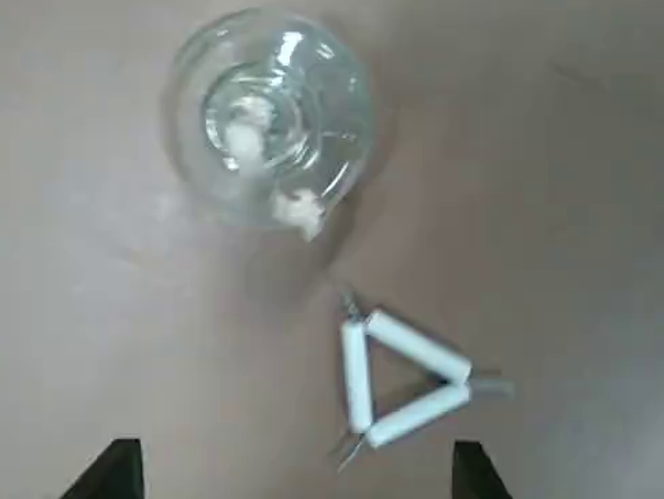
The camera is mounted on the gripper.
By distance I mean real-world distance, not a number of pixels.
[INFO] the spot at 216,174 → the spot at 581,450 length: 234 mm
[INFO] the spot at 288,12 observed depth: 231 mm
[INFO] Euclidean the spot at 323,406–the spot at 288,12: 187 mm
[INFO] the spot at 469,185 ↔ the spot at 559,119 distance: 48 mm
